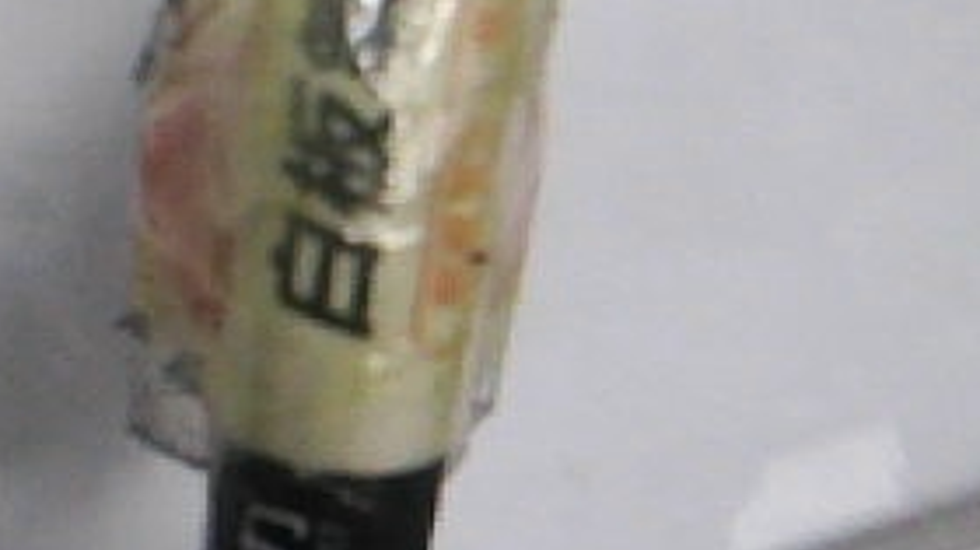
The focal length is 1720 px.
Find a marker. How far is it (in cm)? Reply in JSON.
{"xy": [344, 61], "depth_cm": 9.1}
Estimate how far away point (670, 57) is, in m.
0.162
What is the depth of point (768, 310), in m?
0.179
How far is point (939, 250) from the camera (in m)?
0.180
